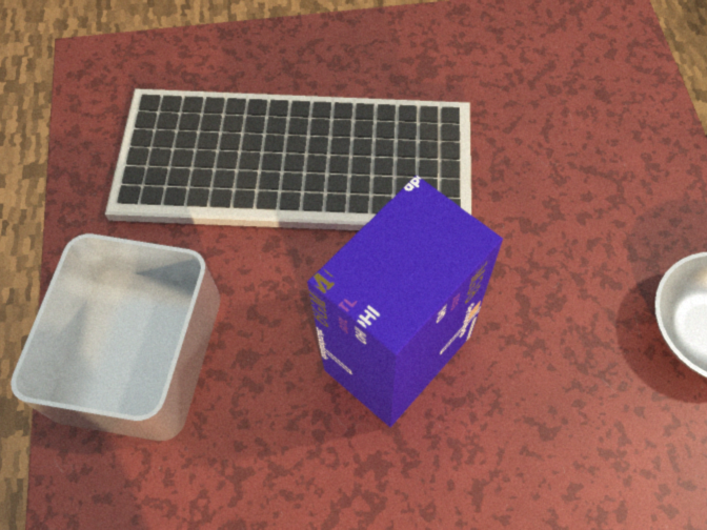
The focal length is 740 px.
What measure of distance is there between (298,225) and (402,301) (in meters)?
0.222

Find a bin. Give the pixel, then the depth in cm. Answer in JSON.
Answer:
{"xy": [120, 338], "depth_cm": 57.7}

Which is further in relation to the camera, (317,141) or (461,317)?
(317,141)

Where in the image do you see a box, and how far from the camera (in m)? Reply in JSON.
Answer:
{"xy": [402, 297], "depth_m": 0.411}

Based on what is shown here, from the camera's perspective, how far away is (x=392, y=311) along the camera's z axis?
0.408 meters

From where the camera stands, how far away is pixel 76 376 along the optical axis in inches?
22.20

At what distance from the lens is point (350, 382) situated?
0.526 metres

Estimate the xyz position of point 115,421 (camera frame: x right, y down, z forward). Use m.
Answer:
(-0.160, 0.105, 0.504)

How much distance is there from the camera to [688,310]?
0.572 m

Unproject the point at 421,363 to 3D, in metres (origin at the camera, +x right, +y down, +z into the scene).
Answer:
(0.044, 0.064, 0.474)

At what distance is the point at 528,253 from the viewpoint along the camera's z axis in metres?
0.603

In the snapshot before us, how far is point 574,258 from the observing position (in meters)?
0.600

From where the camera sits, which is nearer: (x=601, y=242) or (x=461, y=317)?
(x=461, y=317)

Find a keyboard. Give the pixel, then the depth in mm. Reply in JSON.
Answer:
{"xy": [283, 158], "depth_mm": 633}

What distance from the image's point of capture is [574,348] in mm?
565

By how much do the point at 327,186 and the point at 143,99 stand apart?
0.616 ft

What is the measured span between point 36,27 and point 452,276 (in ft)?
6.073

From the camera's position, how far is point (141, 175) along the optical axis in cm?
62.6

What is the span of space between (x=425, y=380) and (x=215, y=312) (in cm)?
17.3
